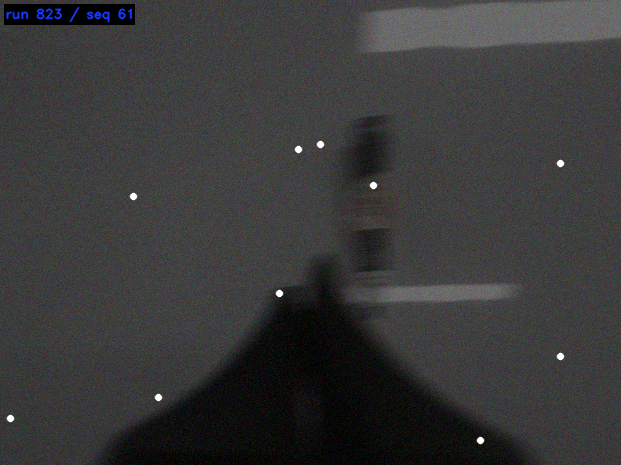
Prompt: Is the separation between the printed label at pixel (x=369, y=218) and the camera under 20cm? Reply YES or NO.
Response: NO

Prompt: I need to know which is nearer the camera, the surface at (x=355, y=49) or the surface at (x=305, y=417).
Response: That would be the surface at (x=305, y=417).

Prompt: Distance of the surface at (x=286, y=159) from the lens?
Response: 35.0cm or so.

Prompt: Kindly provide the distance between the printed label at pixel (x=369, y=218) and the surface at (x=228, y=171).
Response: Estimated: 11.1cm.

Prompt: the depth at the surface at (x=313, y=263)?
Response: Its depth is about 33.0cm.

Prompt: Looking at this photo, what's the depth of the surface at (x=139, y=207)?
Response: Around 34.5cm.

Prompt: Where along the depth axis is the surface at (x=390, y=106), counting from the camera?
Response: 35.8cm or so.

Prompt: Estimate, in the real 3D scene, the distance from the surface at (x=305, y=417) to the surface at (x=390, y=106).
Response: Estimated: 30.7cm.

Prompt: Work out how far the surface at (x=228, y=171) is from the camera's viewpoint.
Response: The depth is 34.9cm.

